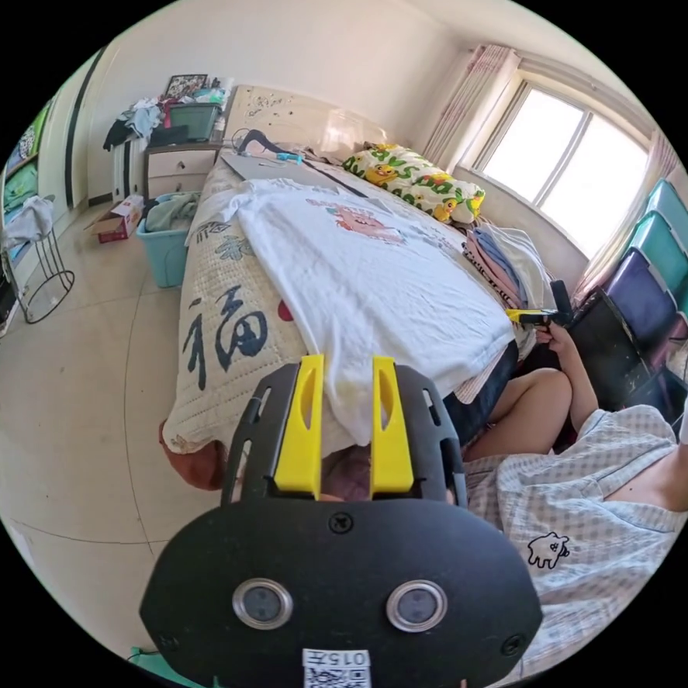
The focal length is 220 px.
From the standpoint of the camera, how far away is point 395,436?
0.074 m

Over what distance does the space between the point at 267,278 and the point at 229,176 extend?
2.507 feet

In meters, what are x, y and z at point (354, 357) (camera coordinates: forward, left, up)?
(0.209, -0.011, -0.013)

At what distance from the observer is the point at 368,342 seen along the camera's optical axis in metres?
0.227

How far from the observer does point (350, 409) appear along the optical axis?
0.181m

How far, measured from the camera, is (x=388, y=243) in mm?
458

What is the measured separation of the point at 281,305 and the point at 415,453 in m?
0.191

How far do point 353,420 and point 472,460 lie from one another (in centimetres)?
59.9

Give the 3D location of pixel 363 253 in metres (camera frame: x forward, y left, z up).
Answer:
(0.367, -0.034, 0.161)

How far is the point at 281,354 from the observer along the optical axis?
0.188 m

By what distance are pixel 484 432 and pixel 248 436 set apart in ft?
2.464

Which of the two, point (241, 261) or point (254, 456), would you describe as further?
point (241, 261)

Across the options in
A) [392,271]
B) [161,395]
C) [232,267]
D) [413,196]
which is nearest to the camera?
[232,267]

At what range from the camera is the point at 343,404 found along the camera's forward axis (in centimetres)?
18.0

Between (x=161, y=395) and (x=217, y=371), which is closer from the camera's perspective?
(x=217, y=371)

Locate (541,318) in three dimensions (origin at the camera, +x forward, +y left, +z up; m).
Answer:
(0.571, -0.689, 0.096)

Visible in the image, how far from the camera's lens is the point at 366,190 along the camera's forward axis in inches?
45.30

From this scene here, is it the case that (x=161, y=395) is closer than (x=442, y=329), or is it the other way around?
(x=442, y=329)

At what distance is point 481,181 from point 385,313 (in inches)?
100.28

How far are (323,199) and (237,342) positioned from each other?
597 mm

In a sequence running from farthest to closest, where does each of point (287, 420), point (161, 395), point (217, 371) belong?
point (161, 395) → point (217, 371) → point (287, 420)

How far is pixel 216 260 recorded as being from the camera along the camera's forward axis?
26.3 cm

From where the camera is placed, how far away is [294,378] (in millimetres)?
101
